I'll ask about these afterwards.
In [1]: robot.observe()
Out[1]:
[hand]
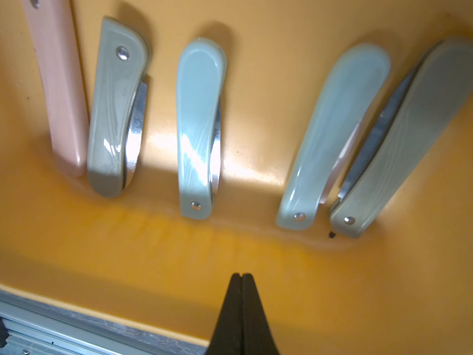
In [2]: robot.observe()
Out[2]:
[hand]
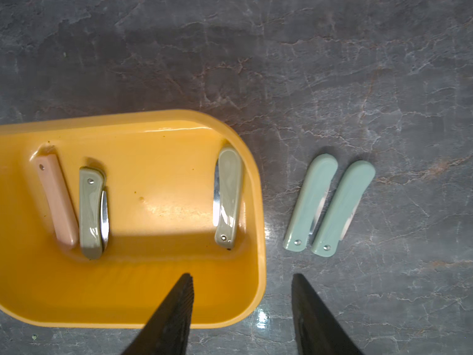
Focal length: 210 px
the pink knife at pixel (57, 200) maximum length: 10 centimeters
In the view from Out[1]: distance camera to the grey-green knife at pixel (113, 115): 11 centimeters
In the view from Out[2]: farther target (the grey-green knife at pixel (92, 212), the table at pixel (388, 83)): the grey-green knife
